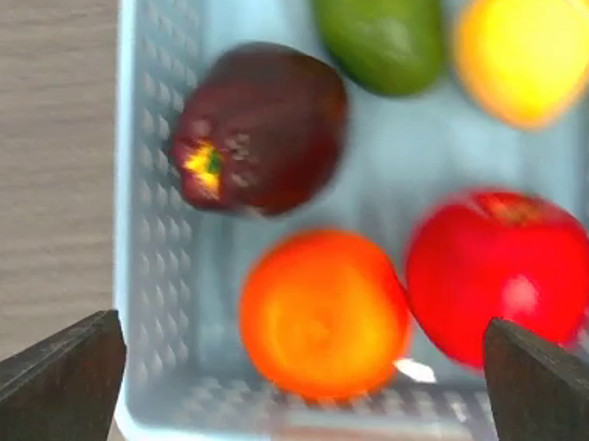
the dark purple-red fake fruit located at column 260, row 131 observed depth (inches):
9
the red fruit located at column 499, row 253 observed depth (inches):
9
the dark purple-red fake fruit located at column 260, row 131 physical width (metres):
0.07
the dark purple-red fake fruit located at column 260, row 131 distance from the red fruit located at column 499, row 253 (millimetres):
102
